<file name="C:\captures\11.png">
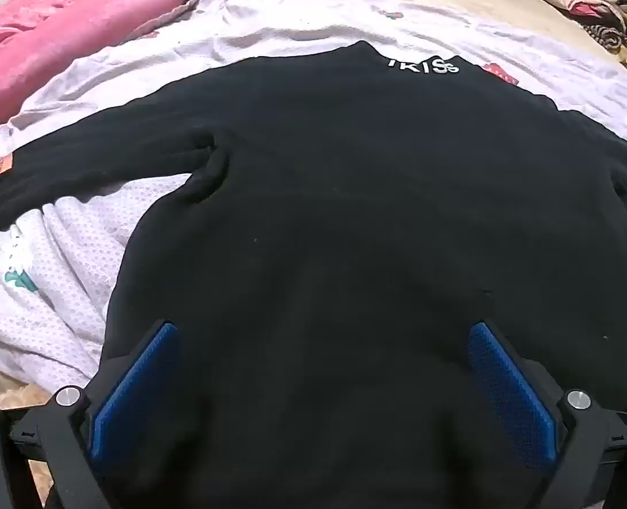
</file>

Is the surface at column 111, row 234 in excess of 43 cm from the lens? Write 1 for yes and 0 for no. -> 0
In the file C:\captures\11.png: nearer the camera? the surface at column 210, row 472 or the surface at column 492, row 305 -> The surface at column 210, row 472, by the look of it.
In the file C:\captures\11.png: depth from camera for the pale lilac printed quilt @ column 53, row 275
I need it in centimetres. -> 17.2 cm from the camera.
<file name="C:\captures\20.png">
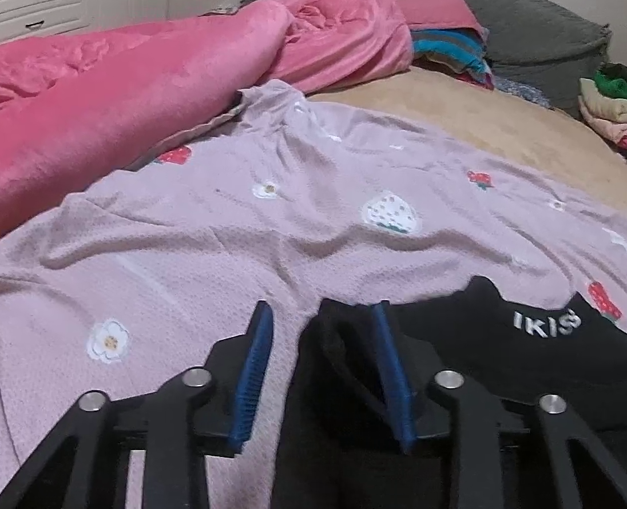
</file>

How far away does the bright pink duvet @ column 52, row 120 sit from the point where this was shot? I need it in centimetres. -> Its depth is about 30.1 cm.
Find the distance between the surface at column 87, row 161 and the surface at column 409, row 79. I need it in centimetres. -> 111.8 cm
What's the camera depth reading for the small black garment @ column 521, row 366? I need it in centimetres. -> Close to 23.5 cm.
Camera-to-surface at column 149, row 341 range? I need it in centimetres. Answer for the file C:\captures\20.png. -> I'd say 22.5 cm.
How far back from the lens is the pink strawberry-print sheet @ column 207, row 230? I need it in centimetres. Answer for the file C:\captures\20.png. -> I'd say 29.7 cm.
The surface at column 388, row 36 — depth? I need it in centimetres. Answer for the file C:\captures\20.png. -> Roughly 102.6 cm.
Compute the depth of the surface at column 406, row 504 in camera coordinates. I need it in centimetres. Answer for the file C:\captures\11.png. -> 12.2 cm, roughly.
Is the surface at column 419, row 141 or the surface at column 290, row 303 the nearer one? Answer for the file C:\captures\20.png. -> Should be the surface at column 290, row 303.
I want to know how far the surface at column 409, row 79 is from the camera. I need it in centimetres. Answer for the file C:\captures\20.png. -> Estimated at 110.8 cm.
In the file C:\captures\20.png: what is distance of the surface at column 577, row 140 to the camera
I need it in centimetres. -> About 101.9 cm from the camera.
